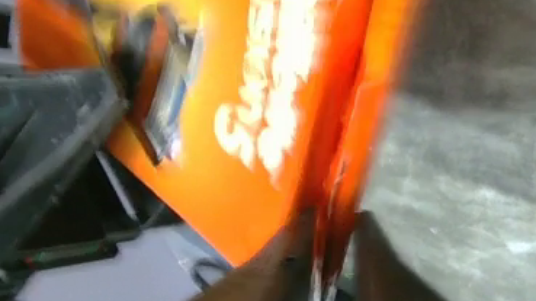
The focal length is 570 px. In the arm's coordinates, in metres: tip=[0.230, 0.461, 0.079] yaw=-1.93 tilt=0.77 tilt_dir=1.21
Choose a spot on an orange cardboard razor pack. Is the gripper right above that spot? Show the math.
Orange cardboard razor pack: at (247, 13)
Going straight down, the gripper lands at: (333, 223)
Gap right in the image ≈ -0.043 m
Gap up in the image ≈ 0.037 m
Image right, in the arm's axes = (cos(yaw), sin(yaw)) = (cos(-1.93), sin(-1.93)) = (-0.352, -0.936)
Image up, in the arm's axes = (-sin(yaw), cos(yaw)) = (0.936, -0.352)
Move = gap right · image right + gap up · image up = -0.043 · (-0.352, -0.936) + 0.037 · (0.936, -0.352) = (0.050, 0.027) m
Goal = tip + move = (0.230, 0.461) + (0.050, 0.027) = (0.280, 0.488) m
Distance to move = √(0.050² + 0.027²) = 0.057 m
Lined up (within 0.02 m)? 0.057 ≥ 0.02, so no
